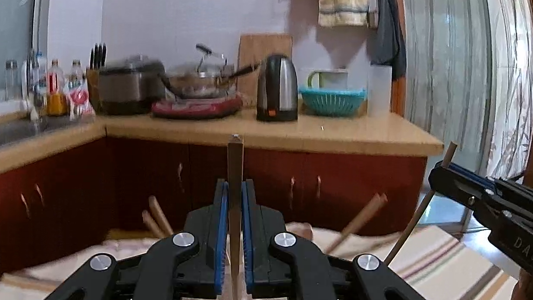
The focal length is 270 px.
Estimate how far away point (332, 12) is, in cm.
105.9
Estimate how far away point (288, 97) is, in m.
0.88
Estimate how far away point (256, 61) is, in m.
1.25
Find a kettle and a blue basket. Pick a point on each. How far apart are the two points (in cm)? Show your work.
Kettle: at (276, 88), depth ≈ 86.0 cm
Blue basket: at (333, 101), depth ≈ 94.5 cm
Offset in the image plane ≈ 23.1 cm
Depth offset = 94.5 - 86.0 = 8.5 cm
Distance = √(offset in the image plane² + depth offset²) = √(23.1² + 8.5²) = 24.6 cm
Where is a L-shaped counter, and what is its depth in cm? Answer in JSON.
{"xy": [343, 132], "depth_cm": 74.7}
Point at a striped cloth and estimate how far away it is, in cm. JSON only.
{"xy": [429, 275], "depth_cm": 35.4}
